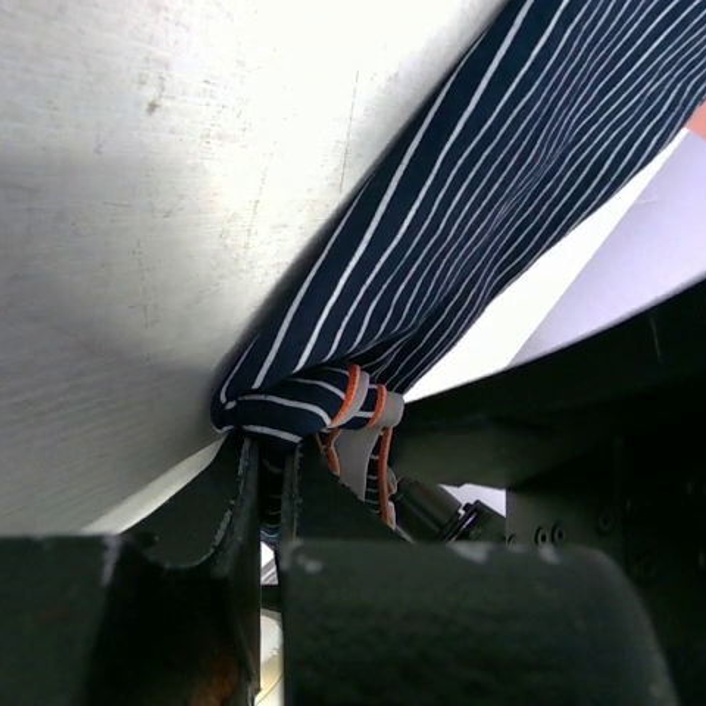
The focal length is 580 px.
Measure the gap from the fingertips to the striped cloth seen at (574, 88). (in centimeters) Round it. Say it as you would aloud.
=> twelve centimetres
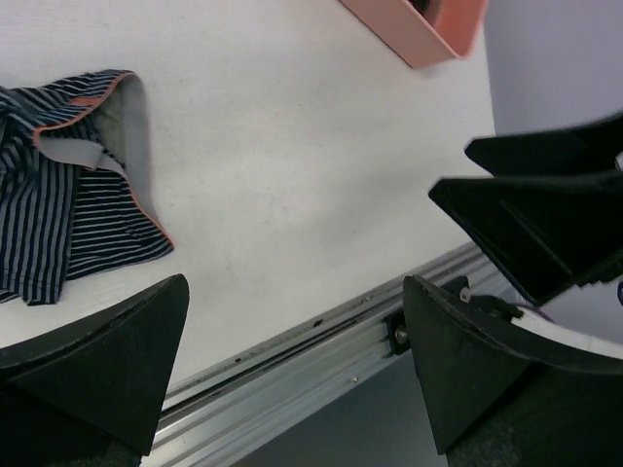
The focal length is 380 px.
Measure the gap from the fingertips to the striped cloth seen at (74, 221). (in centimeters) Round it. Say it as you would aloud.
=> twenty-nine centimetres
